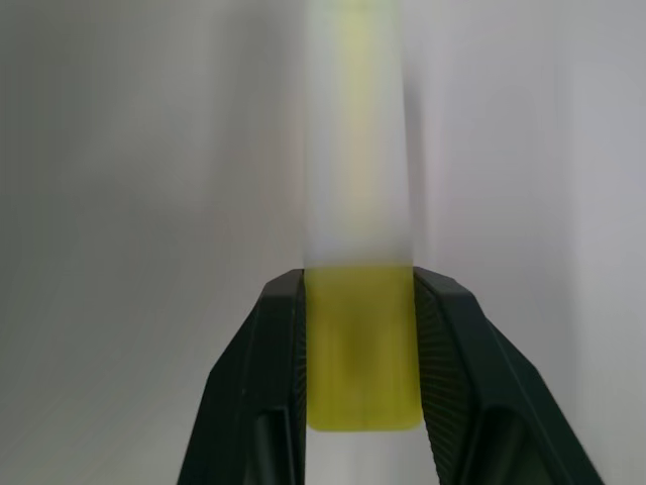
Between the highlighter at (361,343) and the spot at pixel (438,129), the distance is 10.8 centimeters.
The highlighter at (361,343) appears at a camera distance of 8.2 centimeters.
The depth of the spot at pixel (318,205) is 8.8 centimeters.
Relative to the camera, the spot at pixel (450,161) sits at a depth of 15.7 centimeters.
Relative to the camera, the spot at pixel (440,430) sits at a depth of 6.9 centimeters.
